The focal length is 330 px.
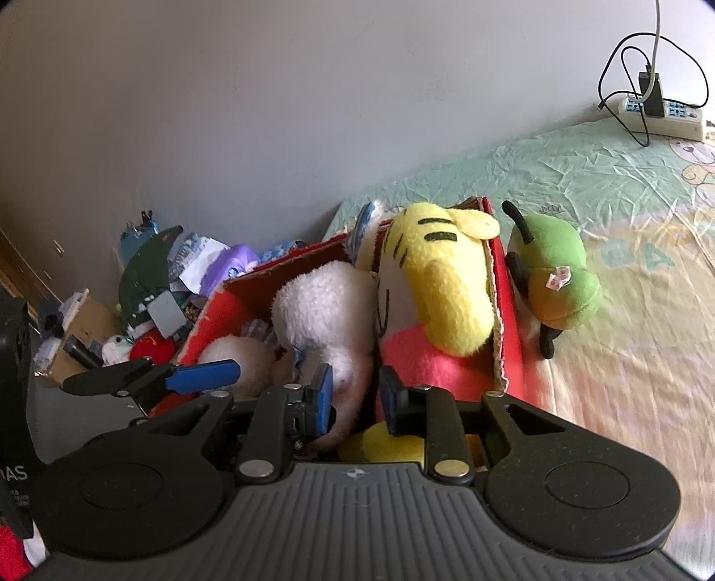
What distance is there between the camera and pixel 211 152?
2.079ft

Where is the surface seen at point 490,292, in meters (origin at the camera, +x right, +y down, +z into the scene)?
(0.065, 0.001, 0.153)

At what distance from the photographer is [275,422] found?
7.2cm

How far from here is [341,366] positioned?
0.590 ft

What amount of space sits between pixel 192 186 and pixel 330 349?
0.710 m

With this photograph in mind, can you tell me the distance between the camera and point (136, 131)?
1.996ft

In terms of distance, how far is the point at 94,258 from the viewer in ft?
3.346

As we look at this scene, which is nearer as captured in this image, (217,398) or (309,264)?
(217,398)

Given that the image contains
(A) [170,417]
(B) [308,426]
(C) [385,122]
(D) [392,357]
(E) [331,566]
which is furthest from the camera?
(C) [385,122]

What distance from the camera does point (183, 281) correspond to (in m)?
0.599

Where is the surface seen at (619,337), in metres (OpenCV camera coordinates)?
(0.211, 0.037, 0.205)

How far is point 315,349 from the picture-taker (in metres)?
0.185

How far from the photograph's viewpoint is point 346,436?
0.600 ft

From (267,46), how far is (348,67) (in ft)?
0.505

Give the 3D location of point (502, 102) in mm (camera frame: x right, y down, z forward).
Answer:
(243, -318, 456)

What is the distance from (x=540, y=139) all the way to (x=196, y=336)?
1.889ft

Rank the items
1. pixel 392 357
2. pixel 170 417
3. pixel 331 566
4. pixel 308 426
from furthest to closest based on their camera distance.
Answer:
1. pixel 392 357
2. pixel 308 426
3. pixel 170 417
4. pixel 331 566

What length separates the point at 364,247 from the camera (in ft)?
0.688

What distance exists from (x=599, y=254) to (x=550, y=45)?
38.9 cm

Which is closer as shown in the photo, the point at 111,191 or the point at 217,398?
the point at 217,398

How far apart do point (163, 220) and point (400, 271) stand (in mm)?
870

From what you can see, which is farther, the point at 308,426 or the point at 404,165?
the point at 404,165

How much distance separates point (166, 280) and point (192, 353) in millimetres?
398
